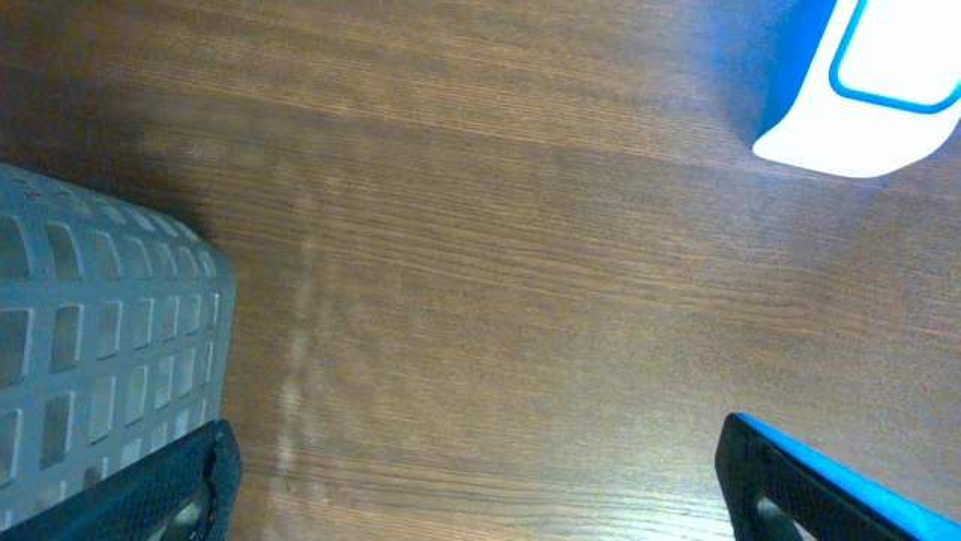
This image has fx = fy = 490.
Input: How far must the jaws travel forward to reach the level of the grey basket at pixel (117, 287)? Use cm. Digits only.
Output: 11.2
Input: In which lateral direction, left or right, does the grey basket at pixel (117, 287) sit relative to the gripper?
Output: left
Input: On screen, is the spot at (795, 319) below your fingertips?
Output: no
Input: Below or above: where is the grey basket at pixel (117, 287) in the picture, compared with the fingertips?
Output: above
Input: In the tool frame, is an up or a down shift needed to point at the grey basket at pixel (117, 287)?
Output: down
